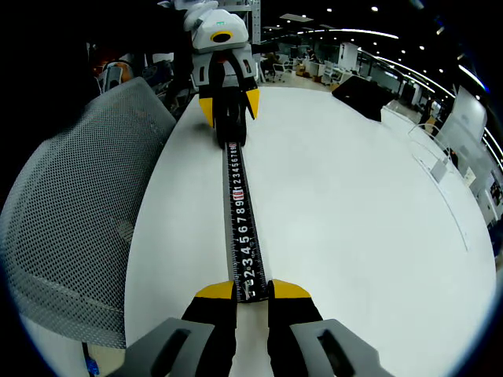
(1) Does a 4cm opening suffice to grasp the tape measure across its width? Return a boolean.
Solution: true
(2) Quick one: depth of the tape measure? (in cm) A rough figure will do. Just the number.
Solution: 12
